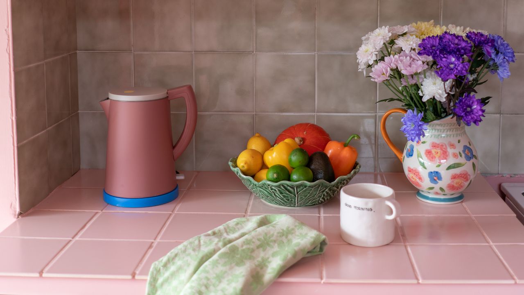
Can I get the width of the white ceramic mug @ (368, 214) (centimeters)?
Maybe 10.1 cm.
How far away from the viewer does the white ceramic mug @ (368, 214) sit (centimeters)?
Around 147.7 cm.
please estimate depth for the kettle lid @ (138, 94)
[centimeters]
It's roughly 164.9 cm from the lens.
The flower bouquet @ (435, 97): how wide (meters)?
0.329 m or so.
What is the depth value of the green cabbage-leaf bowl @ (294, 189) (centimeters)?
The depth is 160.2 cm.
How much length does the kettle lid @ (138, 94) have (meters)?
That's around 0.108 m.
